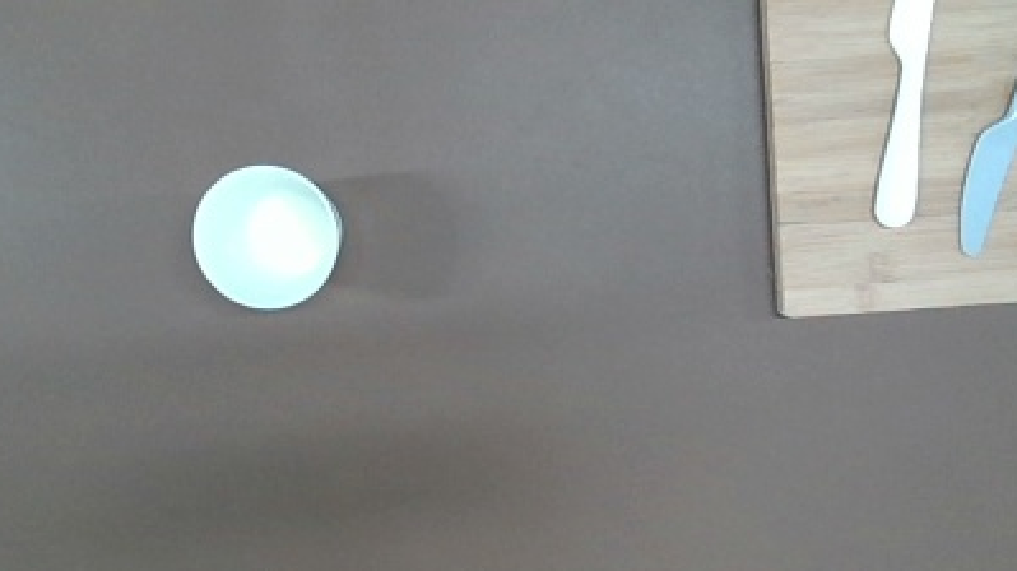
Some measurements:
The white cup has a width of eight centimetres.
